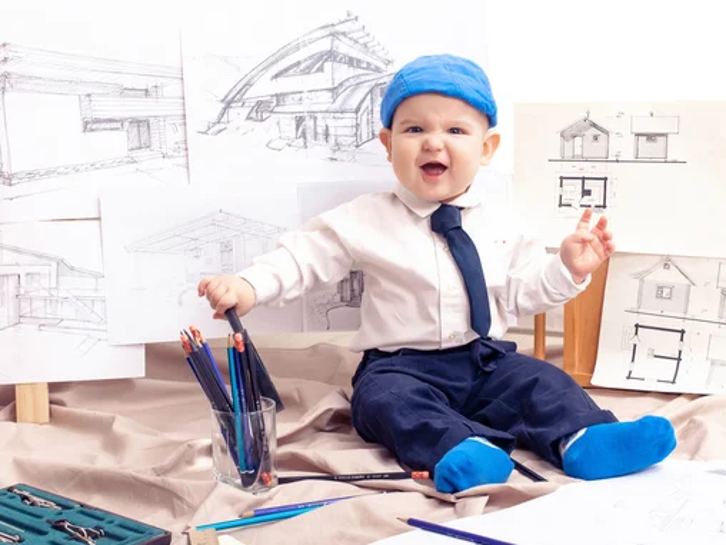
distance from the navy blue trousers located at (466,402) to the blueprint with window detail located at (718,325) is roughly 45 cm
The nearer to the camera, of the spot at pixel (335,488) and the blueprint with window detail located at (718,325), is the spot at pixel (335,488).
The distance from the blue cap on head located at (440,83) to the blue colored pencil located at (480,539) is 67 cm.
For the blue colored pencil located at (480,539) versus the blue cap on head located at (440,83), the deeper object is the blue cap on head.
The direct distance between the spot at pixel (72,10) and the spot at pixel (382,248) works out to 55 cm.
